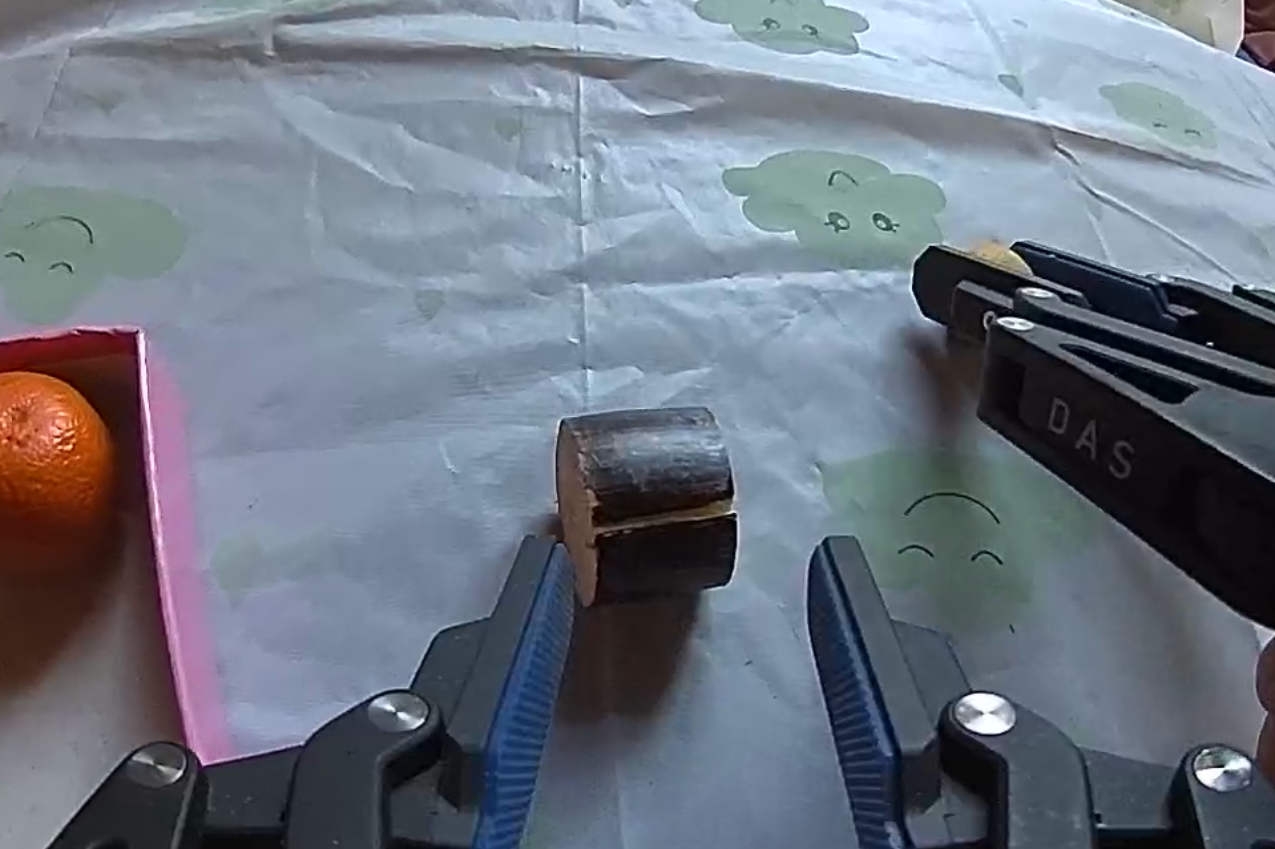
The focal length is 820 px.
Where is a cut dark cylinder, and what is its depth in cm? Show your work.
Pixel: (642, 477)
Edges: (636, 411), (657, 596)
Size in the image = sqrt((657 - 636)^2 + (596 - 411)^2) = 186 px
Real size ≈ 3.2 cm
Depth = focal length * real size / size in the image = 820 * 3.2 / 186 = 14.1 cm
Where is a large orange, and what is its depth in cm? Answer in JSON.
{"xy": [23, 447], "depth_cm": 10.5}
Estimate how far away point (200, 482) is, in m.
0.144
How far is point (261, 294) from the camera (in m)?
0.172
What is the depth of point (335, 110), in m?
0.207
